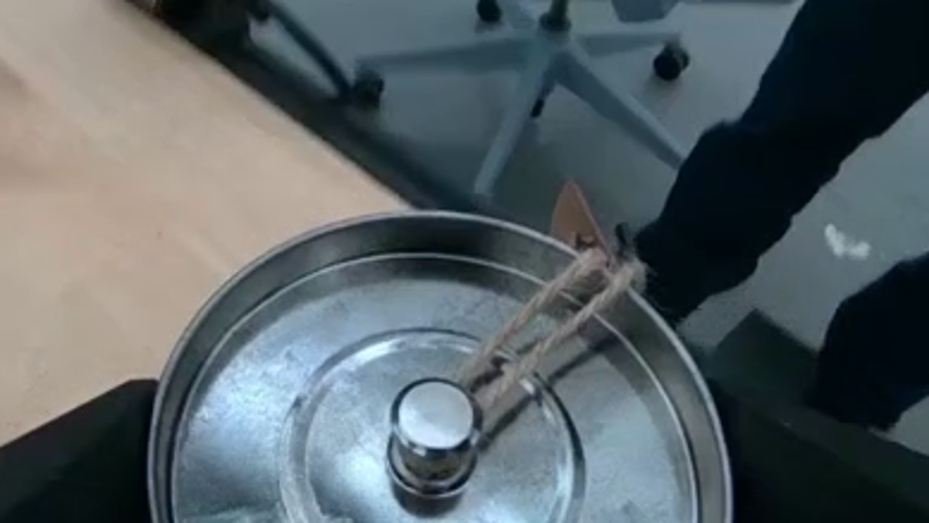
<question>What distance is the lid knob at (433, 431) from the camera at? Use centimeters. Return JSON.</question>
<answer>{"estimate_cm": 9.7}</answer>
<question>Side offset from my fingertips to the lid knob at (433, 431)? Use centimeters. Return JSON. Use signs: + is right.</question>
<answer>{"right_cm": -0.2}</answer>
